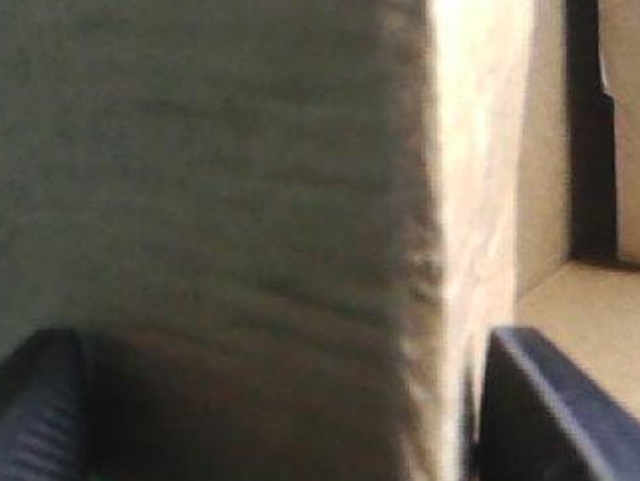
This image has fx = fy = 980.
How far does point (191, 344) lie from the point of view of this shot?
Around 4.3 in.
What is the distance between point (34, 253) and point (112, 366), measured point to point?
Around 0.6 in.
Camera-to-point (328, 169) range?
Around 3.6 in.
